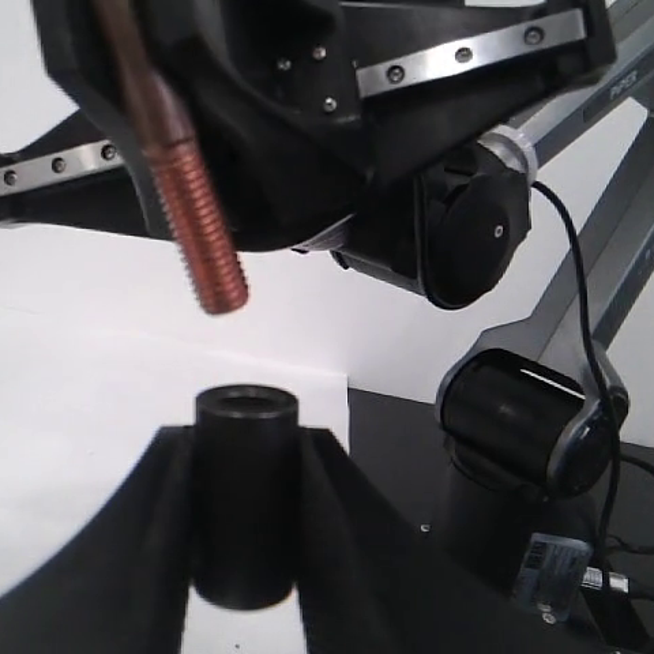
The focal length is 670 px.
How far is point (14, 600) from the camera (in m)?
0.067
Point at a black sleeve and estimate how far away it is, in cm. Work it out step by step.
Location: (244, 496)
Edge pixels: (241, 609), (249, 384)
Size in the image = sqrt((249 - 241)**2 + (609 - 384)**2) = 225 px
Physical size ~ 3.5 cm
Distance = focal length * physical size / size in the image = 670 * 3.5 / 225 = 10.4 cm
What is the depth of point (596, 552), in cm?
47.8
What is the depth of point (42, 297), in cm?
77.9
